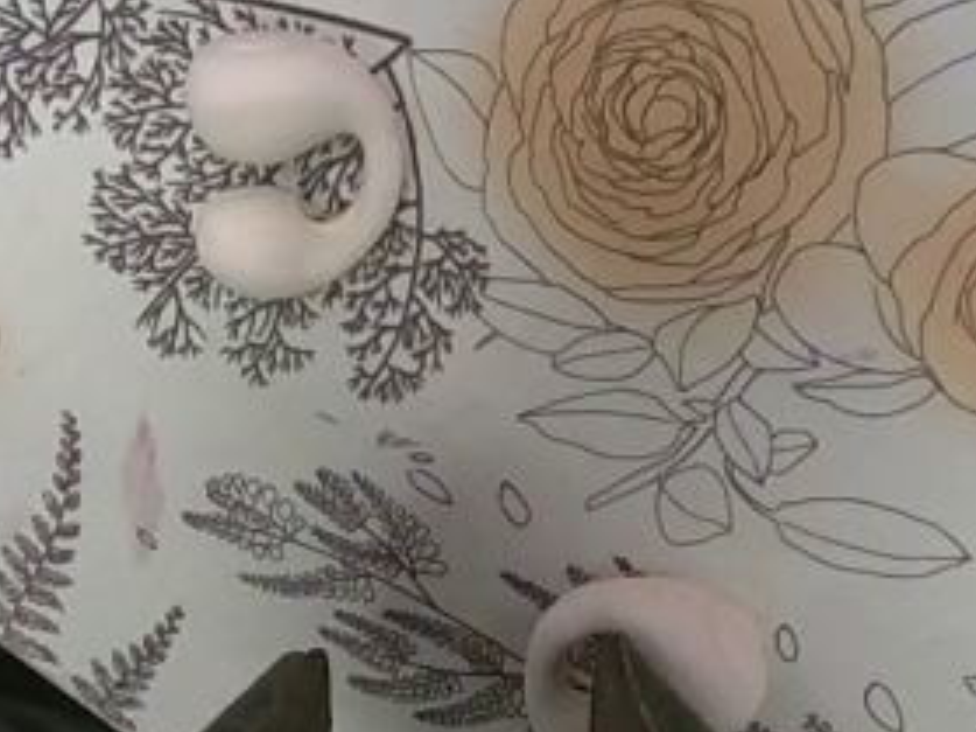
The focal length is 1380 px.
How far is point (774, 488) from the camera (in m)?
0.15
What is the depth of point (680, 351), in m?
0.15
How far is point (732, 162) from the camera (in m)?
0.14
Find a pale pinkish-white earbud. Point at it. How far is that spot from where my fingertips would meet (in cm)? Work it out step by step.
Where the fingertips would meet: pixel (460, 686), depth ≈ 14.9 cm
Pale pinkish-white earbud: pixel (267, 92), depth ≈ 13.7 cm
Forward = object depth − fingertip depth = 13.7 − 14.9 = -1.2 cm
Right of the fingertips ≈ -1.9 cm
Down from the fingertips ≈ -6.1 cm
Total distance = √(forward² + right² + down²) = √((-1.2)² + (-1.9)² + (-6.1)²) = 6.5 cm
